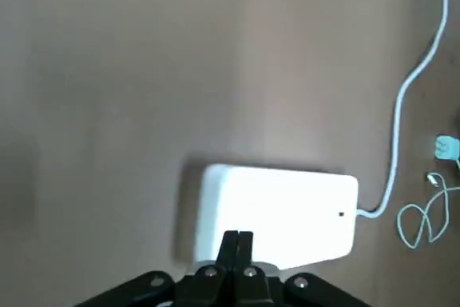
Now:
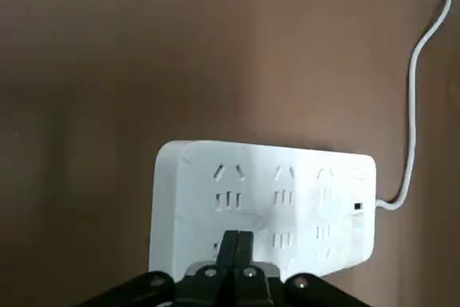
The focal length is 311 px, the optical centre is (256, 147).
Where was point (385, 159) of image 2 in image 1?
[368, 177]
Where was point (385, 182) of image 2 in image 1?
[367, 196]
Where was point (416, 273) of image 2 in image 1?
[391, 272]
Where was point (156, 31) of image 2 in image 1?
[204, 88]
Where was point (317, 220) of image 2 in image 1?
[307, 223]
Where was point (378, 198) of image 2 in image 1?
[359, 209]
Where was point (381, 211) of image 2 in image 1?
[361, 218]
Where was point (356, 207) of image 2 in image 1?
[340, 215]
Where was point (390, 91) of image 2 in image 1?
[376, 122]
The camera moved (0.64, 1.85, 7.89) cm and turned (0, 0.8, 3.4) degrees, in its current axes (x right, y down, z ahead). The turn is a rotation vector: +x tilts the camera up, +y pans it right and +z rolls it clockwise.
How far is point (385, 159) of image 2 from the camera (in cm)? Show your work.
Match in image 1: (368, 177)
Lens distortion: small
Without the rotation = (368, 177) rotated by (0, -0.8, -3.4) degrees = (365, 170)
Disparity in x = 365 - 385 = -20 px
Pixels from centre = 365 - 256 = 109 px
Depth = (focal length × move right - pixels from centre × move ahead) / disparity = (311 × 0.64 - 109 × 7.89) / (-20) = (199.04 - 860.01) / (-20) = -660.97 / (-20) = 33.0 cm
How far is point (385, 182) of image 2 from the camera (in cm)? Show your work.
Match in image 1: (367, 196)
Lens distortion: small
Without the rotation = (367, 196) rotated by (0, -0.8, -3.4) degrees = (365, 189)
Disparity in x = 365 - 385 = -20 px
Pixels from centre = 365 - 256 = 109 px
Depth = (focal length × move right - pixels from centre × move ahead) / disparity = (311 × 0.64 - 109 × 7.89) / (-20) = (199.04 - 860.01) / (-20) = -660.97 / (-20) = 33.0 cm
